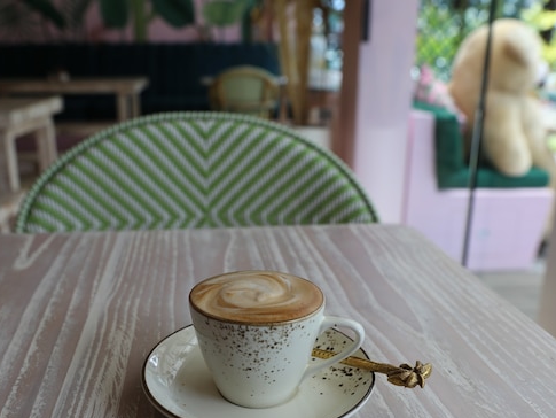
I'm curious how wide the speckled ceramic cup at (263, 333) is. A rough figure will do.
9 cm

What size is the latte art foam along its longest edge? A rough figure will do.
9 cm

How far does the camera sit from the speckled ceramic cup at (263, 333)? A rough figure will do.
60 cm

